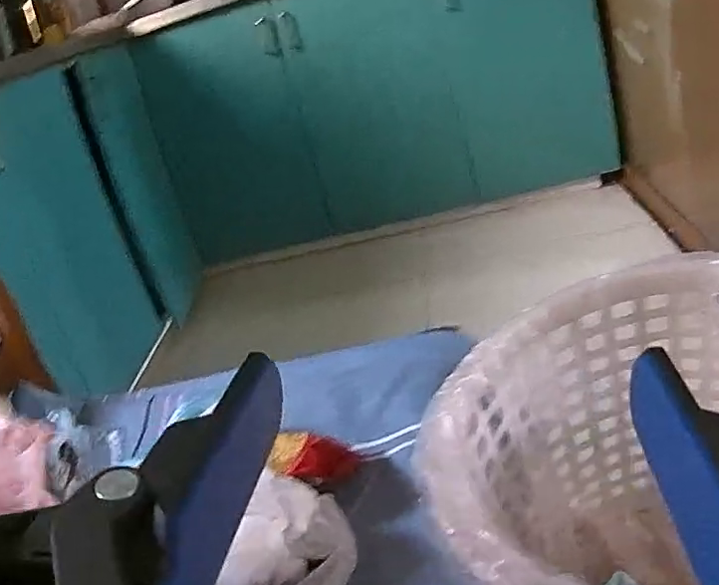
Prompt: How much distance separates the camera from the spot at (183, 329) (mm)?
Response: 1622 mm

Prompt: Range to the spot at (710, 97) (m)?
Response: 0.911 m

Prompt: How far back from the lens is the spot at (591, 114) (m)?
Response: 1.544 m

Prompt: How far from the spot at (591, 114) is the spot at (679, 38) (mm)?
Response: 574 mm

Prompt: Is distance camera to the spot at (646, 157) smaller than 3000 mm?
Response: Yep

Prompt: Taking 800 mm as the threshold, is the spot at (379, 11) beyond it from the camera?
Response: Yep

